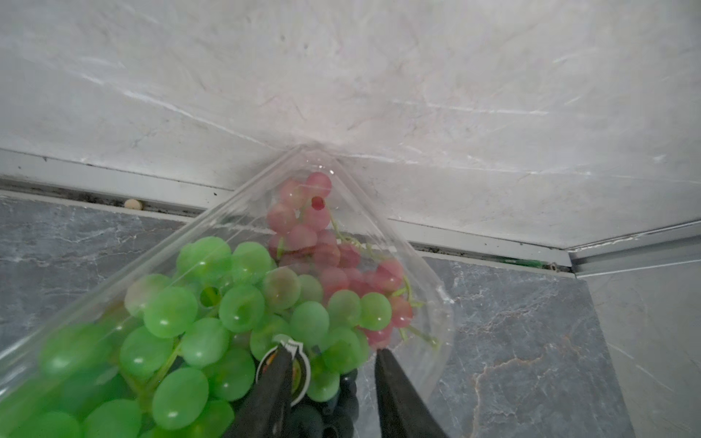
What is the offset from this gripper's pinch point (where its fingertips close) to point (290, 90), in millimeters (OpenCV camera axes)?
(-24, -112, 29)

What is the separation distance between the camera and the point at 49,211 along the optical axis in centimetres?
16.0

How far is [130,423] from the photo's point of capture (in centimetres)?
8.7

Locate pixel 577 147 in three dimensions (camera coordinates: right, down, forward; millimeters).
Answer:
(156, -44, 159)

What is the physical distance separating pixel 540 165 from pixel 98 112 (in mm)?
286

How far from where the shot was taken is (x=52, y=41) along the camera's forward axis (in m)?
0.104

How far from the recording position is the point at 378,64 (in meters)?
0.111

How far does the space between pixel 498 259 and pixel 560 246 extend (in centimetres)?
10.0

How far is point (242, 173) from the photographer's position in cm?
19.2

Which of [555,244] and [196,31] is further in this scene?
[555,244]

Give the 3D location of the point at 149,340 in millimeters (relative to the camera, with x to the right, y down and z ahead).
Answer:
(-73, 44, 95)

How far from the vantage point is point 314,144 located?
0.160m

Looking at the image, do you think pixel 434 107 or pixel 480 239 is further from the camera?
pixel 480 239

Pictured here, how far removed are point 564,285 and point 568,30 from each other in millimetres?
322

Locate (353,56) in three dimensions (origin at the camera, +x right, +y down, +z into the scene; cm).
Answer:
(0.7, -6.7, 10.8)

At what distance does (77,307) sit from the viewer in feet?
0.471

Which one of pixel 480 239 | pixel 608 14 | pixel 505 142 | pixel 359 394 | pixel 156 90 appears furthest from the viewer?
pixel 480 239

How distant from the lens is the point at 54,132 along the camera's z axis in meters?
0.155

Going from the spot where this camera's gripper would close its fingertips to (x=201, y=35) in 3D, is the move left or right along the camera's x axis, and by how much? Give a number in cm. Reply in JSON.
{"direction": "left", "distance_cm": 5.7}

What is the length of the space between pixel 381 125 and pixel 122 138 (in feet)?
0.547

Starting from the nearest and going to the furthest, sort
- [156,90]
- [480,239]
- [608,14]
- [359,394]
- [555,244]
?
[608,14] < [156,90] < [359,394] < [480,239] < [555,244]

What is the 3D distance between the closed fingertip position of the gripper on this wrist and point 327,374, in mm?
25

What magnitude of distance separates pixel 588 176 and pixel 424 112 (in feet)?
0.510

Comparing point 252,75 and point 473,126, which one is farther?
point 473,126

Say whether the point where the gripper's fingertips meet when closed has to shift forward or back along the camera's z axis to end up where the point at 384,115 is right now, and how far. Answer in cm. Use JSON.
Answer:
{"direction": "forward", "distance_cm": 4.2}

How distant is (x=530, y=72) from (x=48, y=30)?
20.9cm

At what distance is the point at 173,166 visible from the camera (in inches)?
7.36
